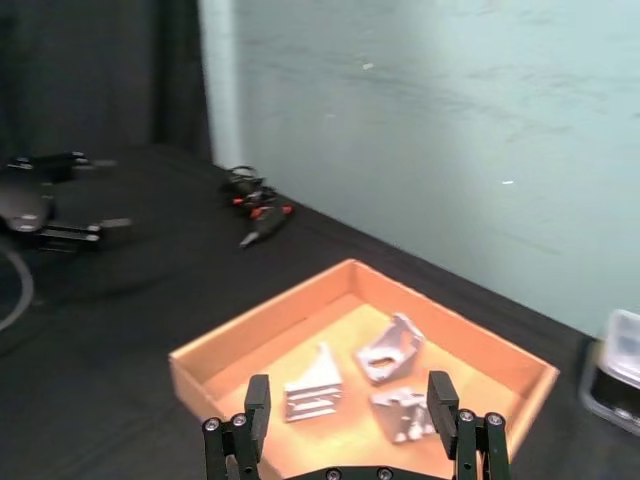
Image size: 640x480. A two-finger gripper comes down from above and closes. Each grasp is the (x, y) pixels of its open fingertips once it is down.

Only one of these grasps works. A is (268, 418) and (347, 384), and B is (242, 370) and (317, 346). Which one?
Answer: A

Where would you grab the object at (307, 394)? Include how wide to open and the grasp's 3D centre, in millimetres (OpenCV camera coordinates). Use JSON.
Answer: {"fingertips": [[288, 377], [355, 423]], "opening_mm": 62, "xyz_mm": [1, 116, 287]}

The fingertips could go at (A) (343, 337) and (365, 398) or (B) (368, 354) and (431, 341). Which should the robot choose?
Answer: B

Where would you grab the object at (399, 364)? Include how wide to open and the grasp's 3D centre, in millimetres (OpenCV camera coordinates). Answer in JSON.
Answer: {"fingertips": [[383, 326], [412, 385]], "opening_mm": 66, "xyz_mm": [64, 94, 326]}

